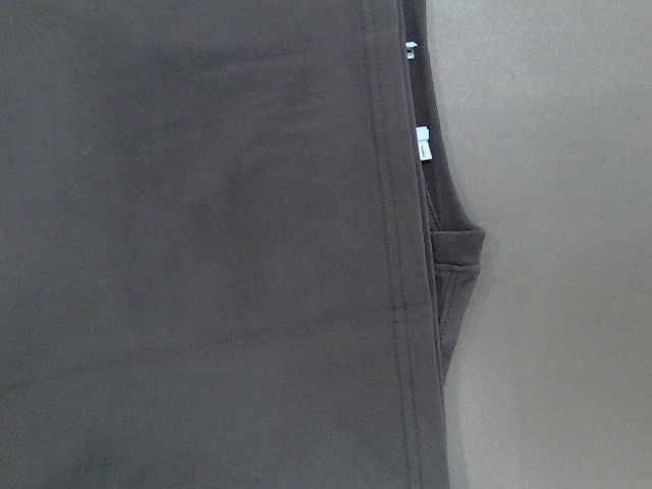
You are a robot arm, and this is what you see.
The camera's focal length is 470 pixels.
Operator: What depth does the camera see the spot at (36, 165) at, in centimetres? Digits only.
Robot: 29.0
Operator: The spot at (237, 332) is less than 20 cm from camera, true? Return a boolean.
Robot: false
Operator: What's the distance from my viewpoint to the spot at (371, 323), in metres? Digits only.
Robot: 0.260
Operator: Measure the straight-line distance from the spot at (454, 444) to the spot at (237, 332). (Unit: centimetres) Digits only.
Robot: 13.4
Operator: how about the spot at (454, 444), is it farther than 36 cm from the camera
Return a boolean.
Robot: false
